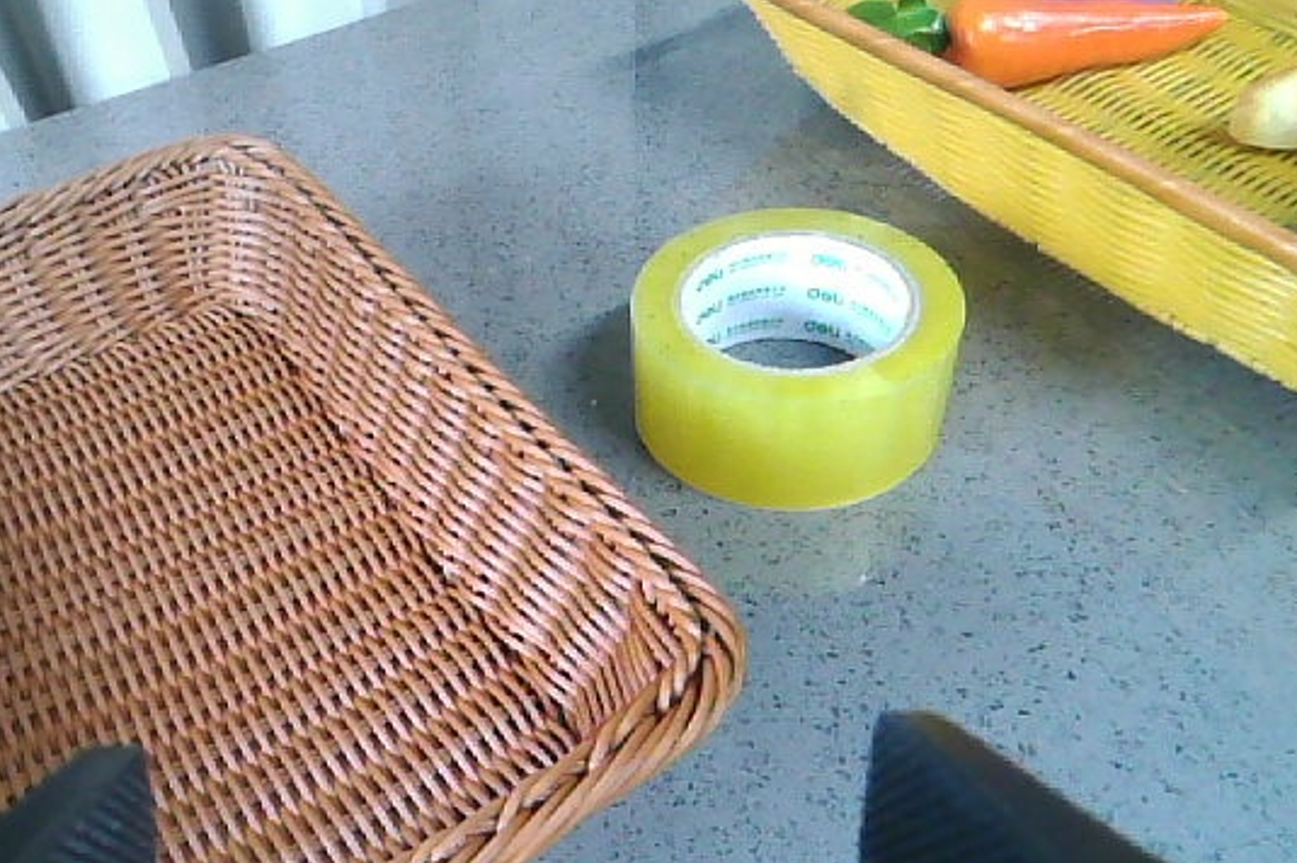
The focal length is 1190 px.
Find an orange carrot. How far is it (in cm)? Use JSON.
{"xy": [1019, 39], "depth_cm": 53.8}
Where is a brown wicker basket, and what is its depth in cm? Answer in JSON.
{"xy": [136, 459], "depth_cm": 42.5}
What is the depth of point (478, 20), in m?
0.672
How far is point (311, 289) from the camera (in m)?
0.438
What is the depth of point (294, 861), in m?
0.311
